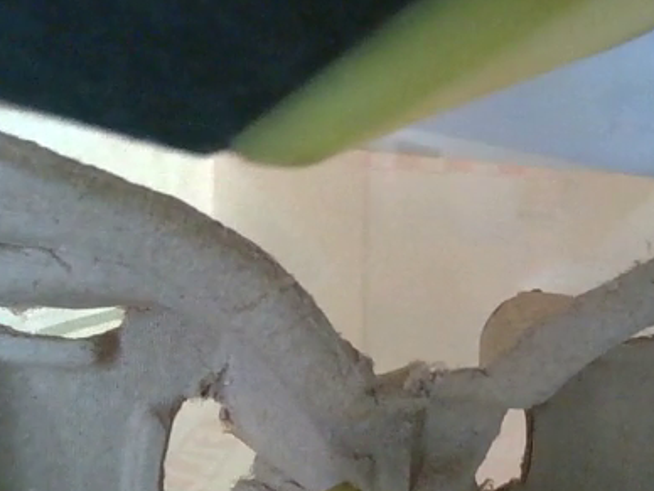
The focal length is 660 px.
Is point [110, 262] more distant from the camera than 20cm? no
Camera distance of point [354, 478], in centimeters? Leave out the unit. 8.2
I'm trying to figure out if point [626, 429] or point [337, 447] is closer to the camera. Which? point [337, 447]
